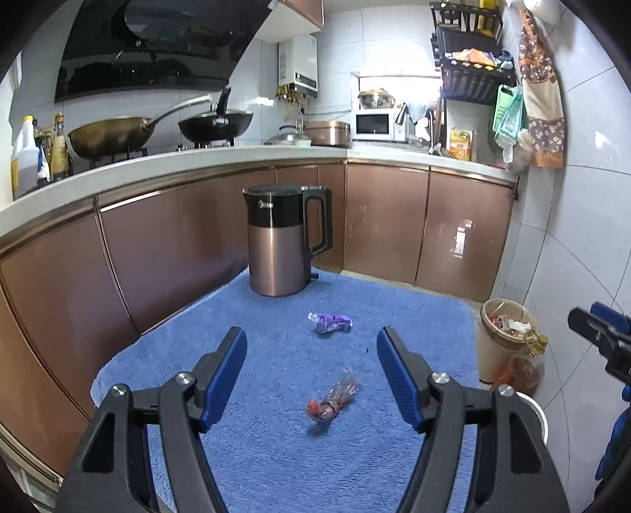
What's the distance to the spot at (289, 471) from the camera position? About 20.3 cm.
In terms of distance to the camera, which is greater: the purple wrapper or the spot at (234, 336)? The purple wrapper.
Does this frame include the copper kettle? Yes.
